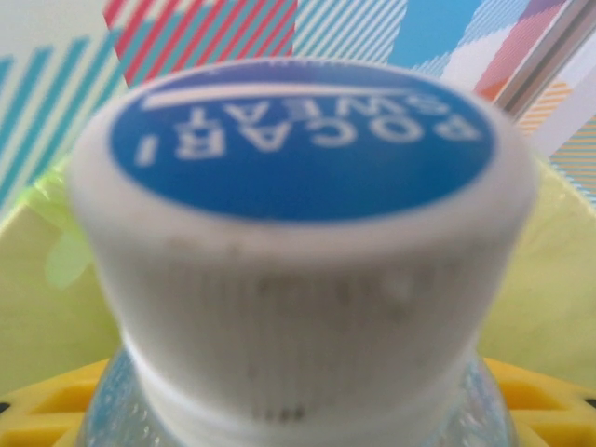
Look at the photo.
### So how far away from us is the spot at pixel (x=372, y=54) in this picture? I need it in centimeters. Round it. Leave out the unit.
24

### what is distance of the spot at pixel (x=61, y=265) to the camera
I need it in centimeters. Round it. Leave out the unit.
15

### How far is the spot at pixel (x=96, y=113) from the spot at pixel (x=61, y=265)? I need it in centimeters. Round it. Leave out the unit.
6

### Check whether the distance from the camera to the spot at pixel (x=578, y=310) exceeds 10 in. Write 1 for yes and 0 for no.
0

